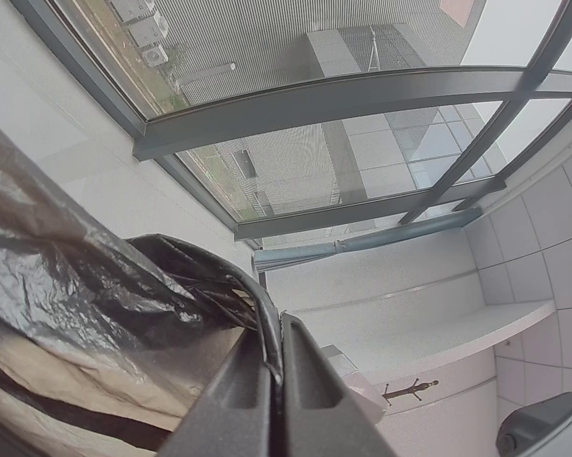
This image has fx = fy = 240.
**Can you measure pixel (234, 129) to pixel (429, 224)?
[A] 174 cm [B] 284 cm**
B

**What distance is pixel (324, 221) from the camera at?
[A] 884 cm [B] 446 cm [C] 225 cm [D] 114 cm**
C

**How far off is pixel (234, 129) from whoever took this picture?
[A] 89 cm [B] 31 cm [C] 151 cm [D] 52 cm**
A

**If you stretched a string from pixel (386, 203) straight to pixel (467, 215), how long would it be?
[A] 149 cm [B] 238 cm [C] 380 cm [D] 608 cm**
A

